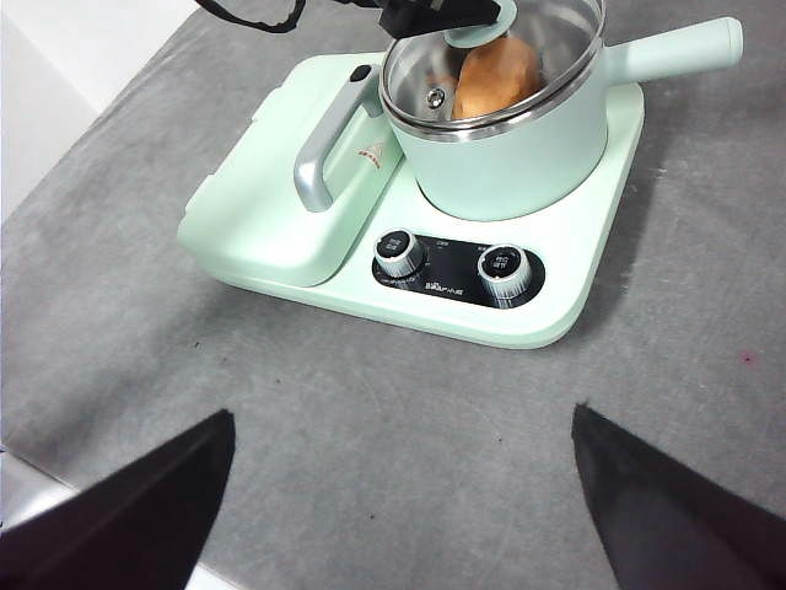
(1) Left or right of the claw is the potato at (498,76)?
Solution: right
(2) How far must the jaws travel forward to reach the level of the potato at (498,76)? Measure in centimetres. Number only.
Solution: 29.6
